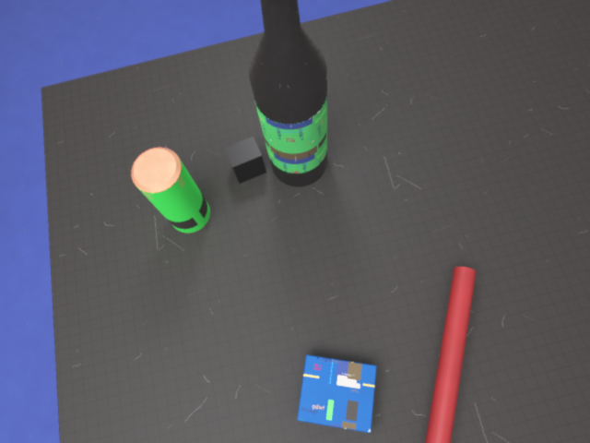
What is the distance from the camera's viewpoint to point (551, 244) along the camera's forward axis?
551mm

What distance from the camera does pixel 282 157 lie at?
53.2 cm

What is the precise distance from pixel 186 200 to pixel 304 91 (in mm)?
185

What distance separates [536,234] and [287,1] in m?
0.410

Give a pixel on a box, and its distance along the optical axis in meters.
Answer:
[337, 393], 0.481 meters

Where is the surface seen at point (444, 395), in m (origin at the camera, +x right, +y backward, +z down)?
(0.157, -0.477, 0.182)

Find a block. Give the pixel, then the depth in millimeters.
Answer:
(245, 160), 567 millimeters

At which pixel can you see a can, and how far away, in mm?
(171,189), 473 mm

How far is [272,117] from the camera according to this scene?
1.502ft

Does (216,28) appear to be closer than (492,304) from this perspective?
No

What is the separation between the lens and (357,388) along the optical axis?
48.2cm

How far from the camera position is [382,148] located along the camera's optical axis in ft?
2.011

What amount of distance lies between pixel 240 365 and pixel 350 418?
0.138 meters

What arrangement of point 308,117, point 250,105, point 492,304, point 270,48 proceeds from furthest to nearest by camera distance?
point 250,105 > point 492,304 > point 308,117 > point 270,48

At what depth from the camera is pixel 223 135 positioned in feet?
2.090

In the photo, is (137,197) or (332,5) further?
(332,5)

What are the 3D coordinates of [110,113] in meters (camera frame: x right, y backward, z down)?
(-0.269, -0.663, -0.156)

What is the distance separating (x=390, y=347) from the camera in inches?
20.55

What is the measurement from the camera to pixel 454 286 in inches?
20.54

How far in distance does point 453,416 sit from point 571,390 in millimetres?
138
